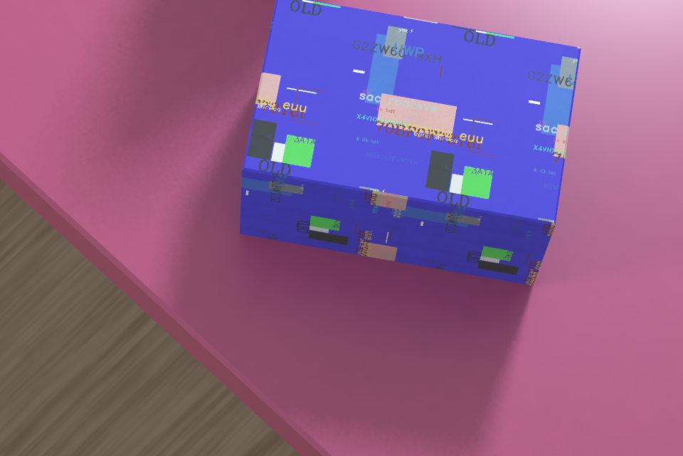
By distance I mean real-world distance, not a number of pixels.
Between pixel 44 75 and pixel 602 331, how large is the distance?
254mm

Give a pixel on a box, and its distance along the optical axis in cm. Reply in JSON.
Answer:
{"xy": [408, 140], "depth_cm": 92.9}

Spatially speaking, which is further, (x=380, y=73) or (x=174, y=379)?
(x=174, y=379)

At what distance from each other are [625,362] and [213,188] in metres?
0.182

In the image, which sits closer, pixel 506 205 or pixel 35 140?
pixel 506 205

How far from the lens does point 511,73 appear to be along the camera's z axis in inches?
37.10

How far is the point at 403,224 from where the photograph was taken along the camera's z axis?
945mm

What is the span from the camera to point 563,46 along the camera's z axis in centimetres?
94.8

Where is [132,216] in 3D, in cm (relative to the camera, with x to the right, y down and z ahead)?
(-8.5, -0.4, 98.5)

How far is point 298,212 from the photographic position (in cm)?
95.2

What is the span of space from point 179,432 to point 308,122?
0.963 metres

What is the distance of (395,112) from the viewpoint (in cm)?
93.3

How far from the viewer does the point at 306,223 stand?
0.961 m

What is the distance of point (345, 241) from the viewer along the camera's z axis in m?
0.973

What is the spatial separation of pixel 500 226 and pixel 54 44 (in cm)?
21.3

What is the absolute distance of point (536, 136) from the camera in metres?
0.933

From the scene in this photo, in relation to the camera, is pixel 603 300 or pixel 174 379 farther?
pixel 174 379

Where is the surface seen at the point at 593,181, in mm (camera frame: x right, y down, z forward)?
(105, -19, 1002)
